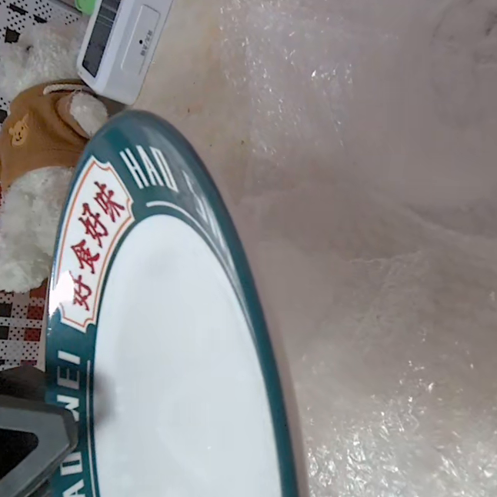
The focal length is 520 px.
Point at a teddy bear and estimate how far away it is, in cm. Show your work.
Position in the image: (56, 115)
Endpoints: (3, 289), (69, 25)
Span in the image = sqrt((69 - 3)^2 + (289 - 25)^2) = 272 px
Actual span: about 31.2 cm
Distance = focal length * actual span / span in the image = 520 * 31.2 / 272 = 59.6 cm
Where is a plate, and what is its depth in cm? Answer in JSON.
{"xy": [179, 484], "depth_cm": 17.1}
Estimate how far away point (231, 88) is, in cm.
45.4
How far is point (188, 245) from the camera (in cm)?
15.3
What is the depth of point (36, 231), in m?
0.547
